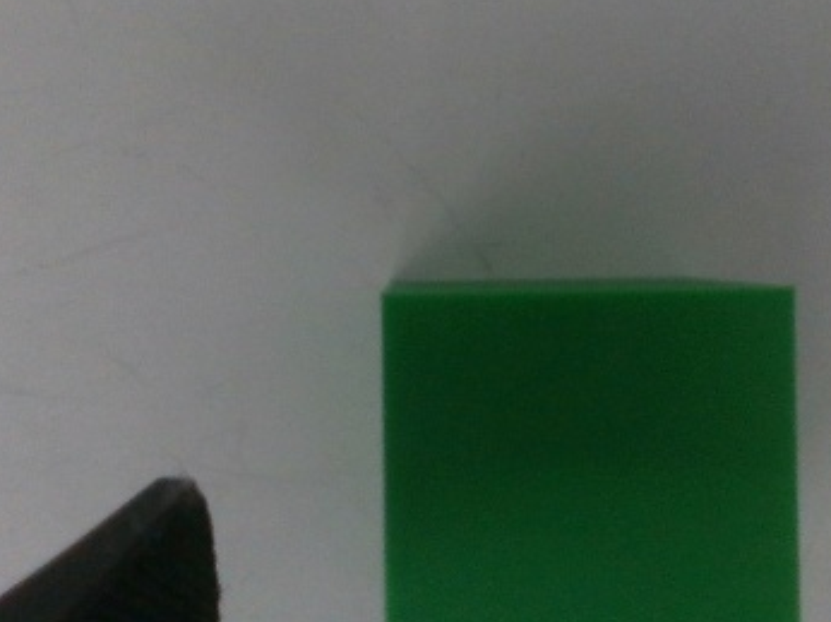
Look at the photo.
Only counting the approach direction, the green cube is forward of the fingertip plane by 0.9 centimeters.
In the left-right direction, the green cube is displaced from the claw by 0.7 centimeters right.
